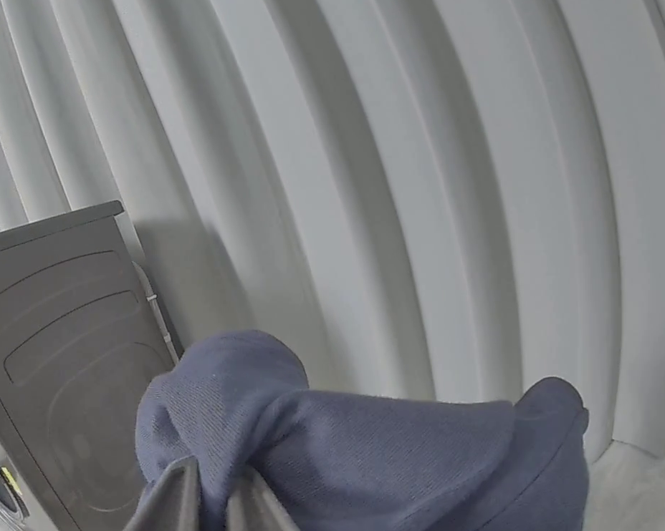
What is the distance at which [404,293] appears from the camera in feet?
2.40

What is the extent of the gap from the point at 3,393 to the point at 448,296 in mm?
732

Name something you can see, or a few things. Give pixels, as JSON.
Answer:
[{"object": "blue fabric", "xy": [404, 491]}]

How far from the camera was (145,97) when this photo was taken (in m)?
0.73

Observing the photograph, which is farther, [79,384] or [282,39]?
[282,39]

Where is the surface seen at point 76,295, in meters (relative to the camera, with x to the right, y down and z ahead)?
(-0.411, 0.052, 0.508)

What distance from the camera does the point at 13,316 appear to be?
0.39 metres

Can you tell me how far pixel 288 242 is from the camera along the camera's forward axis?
77.6cm

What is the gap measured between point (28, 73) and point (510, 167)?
1.10m

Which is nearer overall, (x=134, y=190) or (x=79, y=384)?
(x=79, y=384)

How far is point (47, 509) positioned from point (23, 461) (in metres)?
0.09

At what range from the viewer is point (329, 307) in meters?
0.81

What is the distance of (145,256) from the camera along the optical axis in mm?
753

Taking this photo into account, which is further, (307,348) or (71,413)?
(307,348)

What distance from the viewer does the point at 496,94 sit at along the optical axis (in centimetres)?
55.5

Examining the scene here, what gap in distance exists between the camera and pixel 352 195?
657 millimetres

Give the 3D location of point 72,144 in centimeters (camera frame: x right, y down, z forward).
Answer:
(-63.5, -31.8, 75.5)

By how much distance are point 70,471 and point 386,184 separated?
0.72 meters
